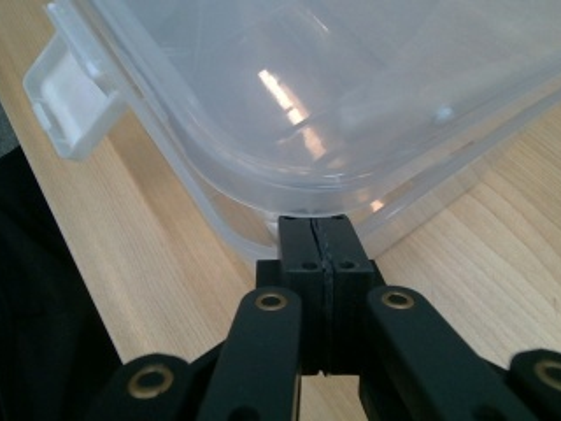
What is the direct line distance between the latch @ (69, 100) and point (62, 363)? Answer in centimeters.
18 cm

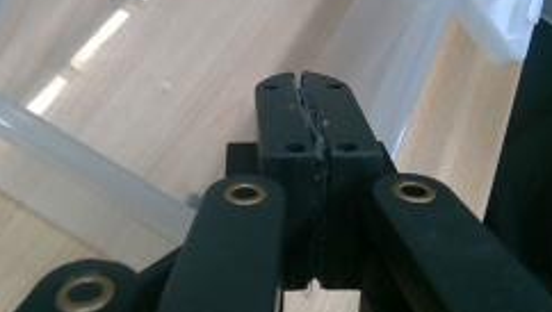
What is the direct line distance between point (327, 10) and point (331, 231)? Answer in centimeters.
19 cm

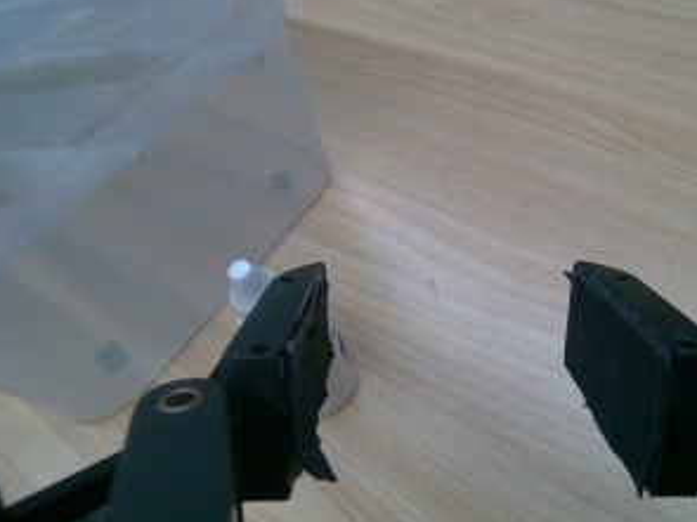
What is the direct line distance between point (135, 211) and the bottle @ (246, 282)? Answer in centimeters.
7 cm

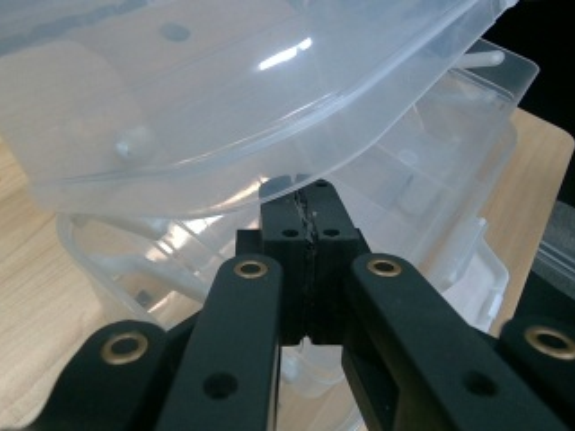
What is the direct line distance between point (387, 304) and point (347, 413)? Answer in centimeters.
23 cm

